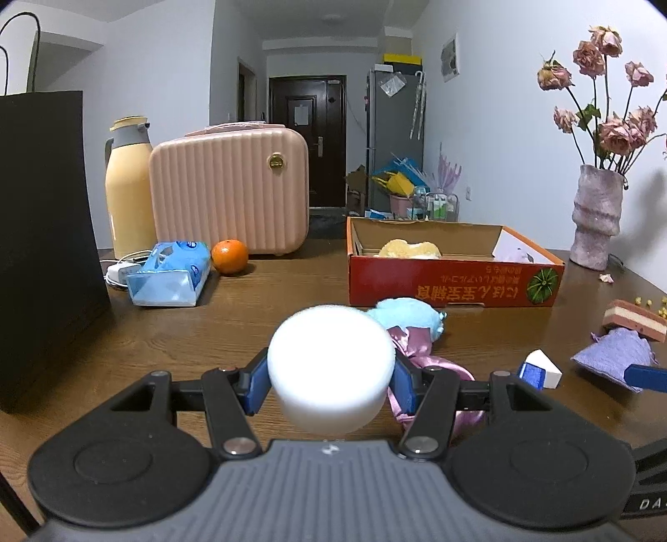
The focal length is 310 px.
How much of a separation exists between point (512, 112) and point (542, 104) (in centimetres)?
26.1

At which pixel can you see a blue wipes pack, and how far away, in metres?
[171, 274], 0.379 metres

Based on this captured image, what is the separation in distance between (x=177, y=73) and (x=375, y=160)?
2119 mm

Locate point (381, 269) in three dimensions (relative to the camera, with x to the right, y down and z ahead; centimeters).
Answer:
(6.1, -1.1, 38.2)

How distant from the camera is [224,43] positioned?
2.310 metres

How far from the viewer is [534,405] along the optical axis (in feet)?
0.246

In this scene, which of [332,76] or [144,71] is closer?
[144,71]

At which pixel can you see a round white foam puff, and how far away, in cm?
(329, 367), 12.0 cm

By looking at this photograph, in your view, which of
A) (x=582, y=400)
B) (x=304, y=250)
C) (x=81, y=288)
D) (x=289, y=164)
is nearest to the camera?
(x=582, y=400)

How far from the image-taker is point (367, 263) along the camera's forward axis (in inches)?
14.96

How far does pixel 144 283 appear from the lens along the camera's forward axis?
1.232ft

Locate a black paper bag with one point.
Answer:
(42, 246)

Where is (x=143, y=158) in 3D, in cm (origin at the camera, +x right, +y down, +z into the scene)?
(-38.9, -24.6, 52.3)

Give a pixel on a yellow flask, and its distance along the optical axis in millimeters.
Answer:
(126, 187), 518 millimeters

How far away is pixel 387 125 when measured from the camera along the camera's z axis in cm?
277.3

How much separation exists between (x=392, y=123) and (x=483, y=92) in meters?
1.422

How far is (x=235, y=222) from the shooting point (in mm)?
541

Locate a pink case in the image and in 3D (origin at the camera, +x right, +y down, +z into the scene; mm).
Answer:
[229,192], at (-182, -152, 519)

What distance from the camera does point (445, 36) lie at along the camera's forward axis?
1837 millimetres

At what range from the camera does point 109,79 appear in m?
2.063

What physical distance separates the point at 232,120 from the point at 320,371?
11.493 ft

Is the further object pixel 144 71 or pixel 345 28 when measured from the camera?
pixel 345 28
